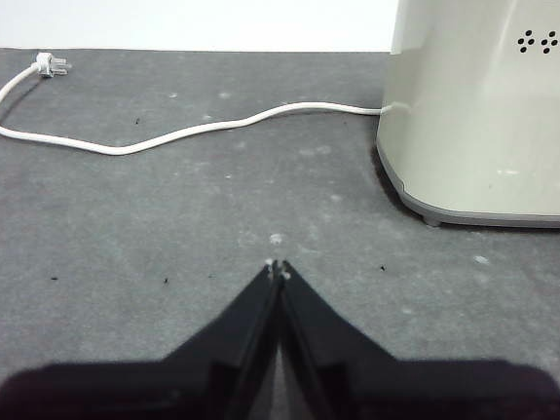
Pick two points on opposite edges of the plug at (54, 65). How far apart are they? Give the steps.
Actual span ≈ 4.4 cm
Endpoints: (38, 65), (71, 65)
Span in pixels = 71 - 38 = 33 px
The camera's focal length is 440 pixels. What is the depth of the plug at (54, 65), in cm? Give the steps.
Distance = focal length × actual span / span in pixels = 440 × 4.4 / 33 = 58.7 cm
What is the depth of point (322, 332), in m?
0.089
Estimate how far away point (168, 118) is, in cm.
50.1
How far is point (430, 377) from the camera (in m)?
0.055
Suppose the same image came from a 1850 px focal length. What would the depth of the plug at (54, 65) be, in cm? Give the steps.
Distance = focal length × actual span / span in pixels = 1850 × 4.4 / 33 = 246.7 cm
